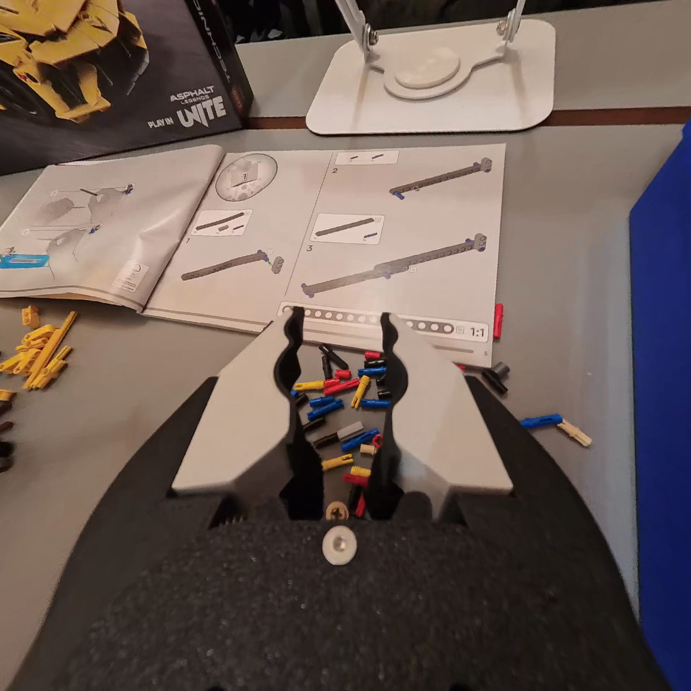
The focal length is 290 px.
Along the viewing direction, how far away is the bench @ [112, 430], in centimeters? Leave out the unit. 20.7
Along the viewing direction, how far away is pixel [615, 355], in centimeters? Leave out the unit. 16.6
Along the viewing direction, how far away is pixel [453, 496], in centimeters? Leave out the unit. 6.2
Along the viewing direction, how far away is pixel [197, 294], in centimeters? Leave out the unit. 23.5
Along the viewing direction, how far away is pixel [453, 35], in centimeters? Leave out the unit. 30.7
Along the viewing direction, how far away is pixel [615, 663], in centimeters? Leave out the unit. 4.0
